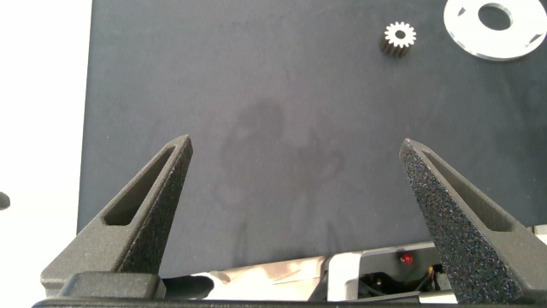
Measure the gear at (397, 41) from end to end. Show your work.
True span ≈ 4.5 cm
Edge pixels: (391, 55), (405, 24)
Apparent span = √((405 - 391)² + (55 - 24)²) = 34 px
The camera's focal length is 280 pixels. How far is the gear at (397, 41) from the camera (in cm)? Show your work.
Depth = focal length · true span / apparent span = 280 · 4.5 / 34 = 37.1 cm
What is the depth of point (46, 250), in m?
0.341
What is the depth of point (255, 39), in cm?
41.8
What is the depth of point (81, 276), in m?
0.062
